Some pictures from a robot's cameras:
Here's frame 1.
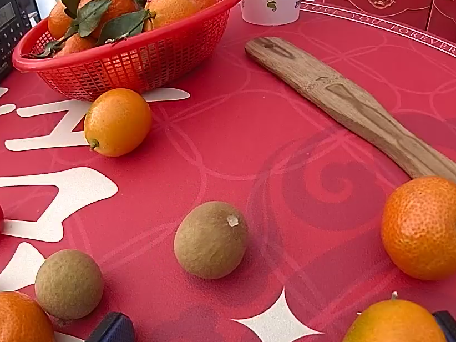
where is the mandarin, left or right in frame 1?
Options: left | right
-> left
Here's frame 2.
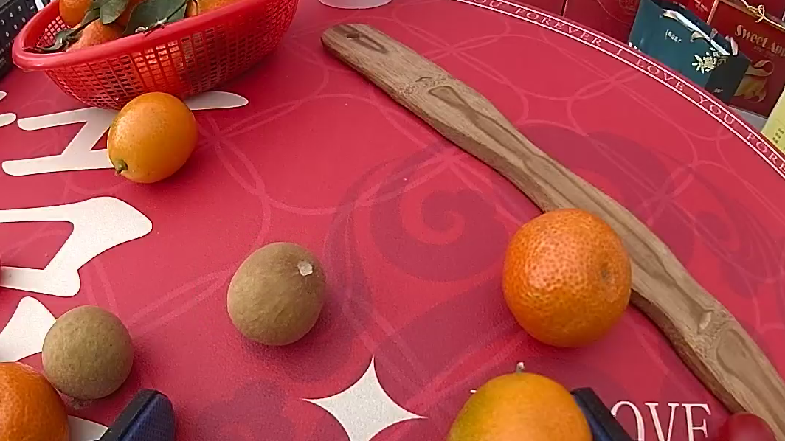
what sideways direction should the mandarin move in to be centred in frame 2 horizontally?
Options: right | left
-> right
